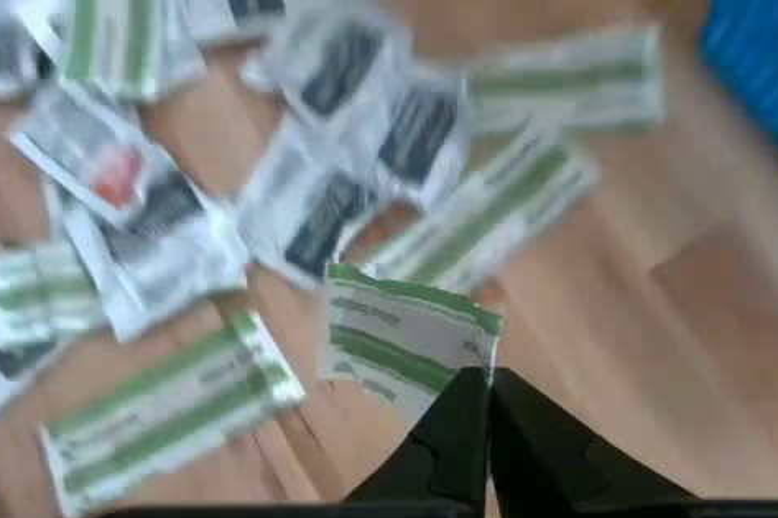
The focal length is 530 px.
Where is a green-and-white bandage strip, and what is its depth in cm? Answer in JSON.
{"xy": [517, 194], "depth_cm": 18.7}
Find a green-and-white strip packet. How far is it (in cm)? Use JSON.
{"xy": [217, 387], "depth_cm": 17.7}
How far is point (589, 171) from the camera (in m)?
0.188
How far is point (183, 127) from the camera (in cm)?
19.6
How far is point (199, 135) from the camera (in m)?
0.195
